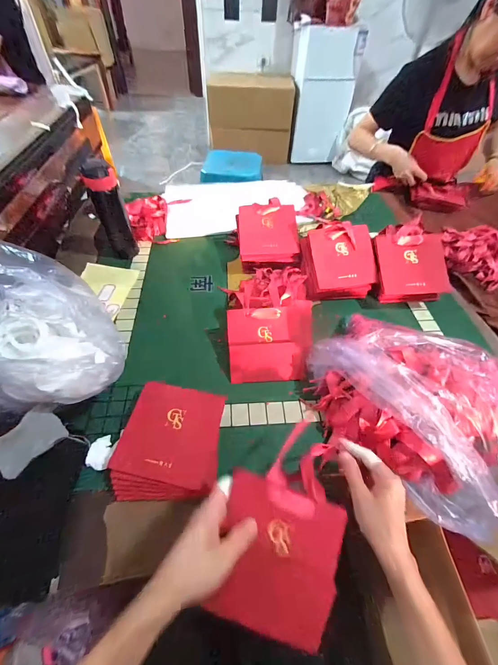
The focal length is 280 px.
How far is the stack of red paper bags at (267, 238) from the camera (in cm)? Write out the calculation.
Endpoints: (273, 198), (272, 266)
Actual span ≈ 16.5 cm
Span in pixels = sqrt((273 - 272)^2 + (266 - 198)^2) = 68 px
Depth = focal length * actual span / span in pixels = 280 * 16.5 / 68 = 67.9 cm
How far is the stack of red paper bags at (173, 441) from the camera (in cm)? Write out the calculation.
Endpoints: (166, 383), (166, 500)
Actual span ≈ 18.2 cm
Span in pixels = 500 - 383 = 117 px
Depth = focal length * actual span / span in pixels = 280 * 18.2 / 117 = 43.6 cm
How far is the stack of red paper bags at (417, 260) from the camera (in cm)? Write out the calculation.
Endpoints: (416, 218), (416, 301)
Actual span ≈ 19.3 cm
Span in pixels = 301 - 218 = 83 px
Depth = focal length * actual span / span in pixels = 280 * 19.3 / 83 = 65.1 cm
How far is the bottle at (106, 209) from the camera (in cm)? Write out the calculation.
Endpoints: (90, 158), (132, 259)
Actual span ≈ 24.6 cm
Span in pixels = sqrt((132 - 90)^2 + (259 - 158)^2) = 109 px
Depth = focal length * actual span / span in pixels = 280 * 24.6 / 109 = 63.2 cm
